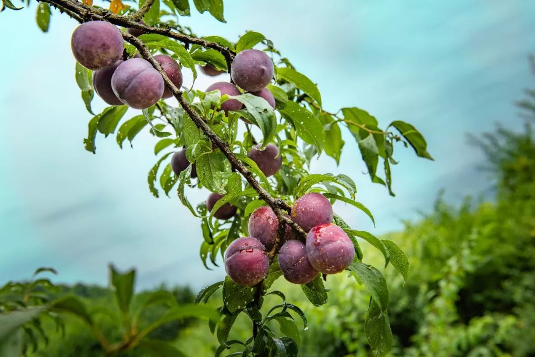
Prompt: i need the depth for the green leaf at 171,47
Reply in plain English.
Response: The green leaf at 171,47 sits about 28.0 inches away.

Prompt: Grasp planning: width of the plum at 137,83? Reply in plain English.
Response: Best guess: 1.9 inches.

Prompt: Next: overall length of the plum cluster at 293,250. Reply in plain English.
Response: Roughly 4.3 inches.

